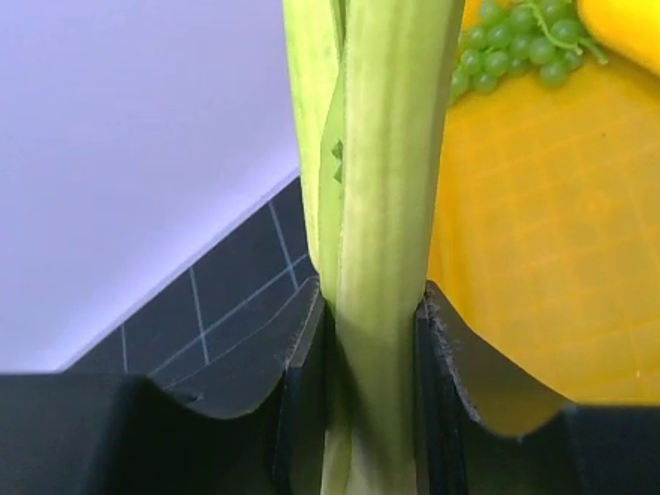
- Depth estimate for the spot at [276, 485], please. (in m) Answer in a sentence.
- The range from the camera to the spot at [276, 485] is 0.069 metres.
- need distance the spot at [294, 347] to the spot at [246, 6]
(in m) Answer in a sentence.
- The direct distance between the spot at [294, 347] and the spot at [246, 6] works out to 0.405 metres.
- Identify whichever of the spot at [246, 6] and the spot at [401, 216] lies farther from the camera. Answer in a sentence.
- Of the pair the spot at [246, 6] and the spot at [401, 216], the one farther out is the spot at [246, 6].
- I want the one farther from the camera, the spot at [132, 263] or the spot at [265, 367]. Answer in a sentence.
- Of the spot at [132, 263] and the spot at [265, 367], the one farther from the camera is the spot at [132, 263].
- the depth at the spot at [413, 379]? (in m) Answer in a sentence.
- From where the picture was taken, the spot at [413, 379] is about 0.117 metres away.
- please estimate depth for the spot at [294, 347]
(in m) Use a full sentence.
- The distance from the camera to the spot at [294, 347] comes out to 0.096 metres.
